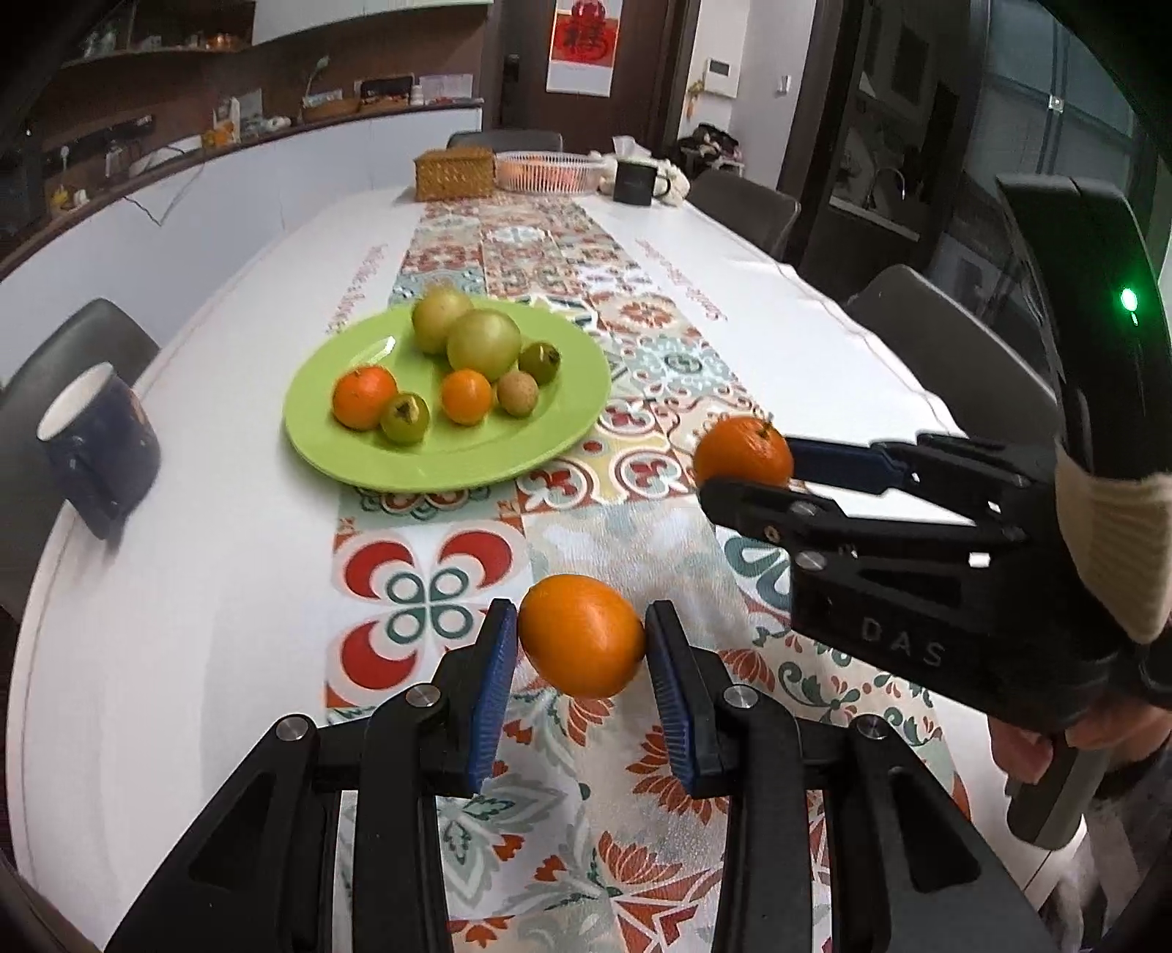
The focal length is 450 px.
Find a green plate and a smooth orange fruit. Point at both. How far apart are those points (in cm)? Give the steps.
Green plate: pixel (453, 458), depth ~ 23.4 cm
Smooth orange fruit: pixel (579, 633), depth ~ 10.8 cm
Offset in the image plane ~ 8.7 cm
Depth offset = 23.4 - 10.8 = 12.6 cm
Distance = sqrt(offset in the image plane**2 + depth offset**2) = sqrt(8.7**2 + 12.6**2) = 15.3 cm
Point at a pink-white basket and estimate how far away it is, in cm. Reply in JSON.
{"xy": [535, 173], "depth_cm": 76.3}
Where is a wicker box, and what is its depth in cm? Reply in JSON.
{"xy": [445, 173], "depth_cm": 68.5}
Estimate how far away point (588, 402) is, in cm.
27.1
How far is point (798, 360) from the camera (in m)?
0.395
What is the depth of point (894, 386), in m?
0.403
